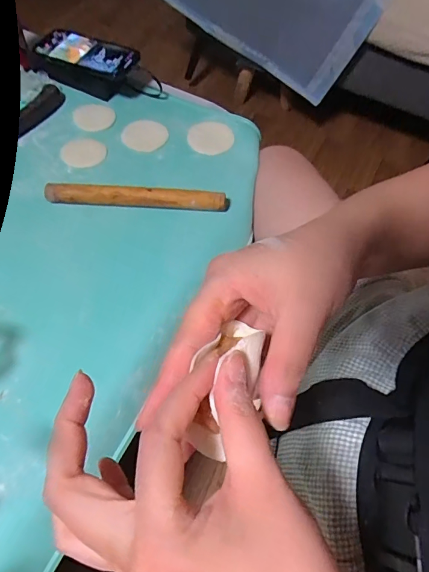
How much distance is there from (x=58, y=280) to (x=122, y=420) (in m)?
0.191

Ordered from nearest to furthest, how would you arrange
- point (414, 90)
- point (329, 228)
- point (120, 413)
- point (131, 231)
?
point (329, 228), point (120, 413), point (131, 231), point (414, 90)

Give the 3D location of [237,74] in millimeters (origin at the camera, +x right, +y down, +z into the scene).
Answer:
(79, -719, 1352)

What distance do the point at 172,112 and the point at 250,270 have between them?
0.556 metres

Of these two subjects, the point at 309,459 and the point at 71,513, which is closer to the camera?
the point at 71,513

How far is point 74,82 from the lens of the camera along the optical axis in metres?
0.675

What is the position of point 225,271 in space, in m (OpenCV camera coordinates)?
(0.006, -0.008, 0.203)

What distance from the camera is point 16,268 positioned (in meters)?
0.502

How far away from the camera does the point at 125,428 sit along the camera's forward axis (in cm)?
42.5

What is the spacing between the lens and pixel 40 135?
0.633m

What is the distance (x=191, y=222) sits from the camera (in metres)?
0.551

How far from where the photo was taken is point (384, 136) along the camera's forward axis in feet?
4.279

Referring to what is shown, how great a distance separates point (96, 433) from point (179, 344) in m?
0.281

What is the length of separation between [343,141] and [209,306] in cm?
138.8

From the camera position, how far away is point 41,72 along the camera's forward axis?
25.64 inches

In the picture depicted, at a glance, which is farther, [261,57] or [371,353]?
[261,57]

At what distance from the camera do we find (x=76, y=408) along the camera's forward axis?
178 mm

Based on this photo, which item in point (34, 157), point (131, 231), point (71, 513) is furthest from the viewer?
point (34, 157)

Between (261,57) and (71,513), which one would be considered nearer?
(71,513)

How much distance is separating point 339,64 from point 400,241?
108.9 centimetres

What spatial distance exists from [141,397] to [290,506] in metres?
0.308

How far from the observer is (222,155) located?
607 mm

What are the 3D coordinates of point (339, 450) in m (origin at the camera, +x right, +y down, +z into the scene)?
(0.088, 0.116, 0.281)
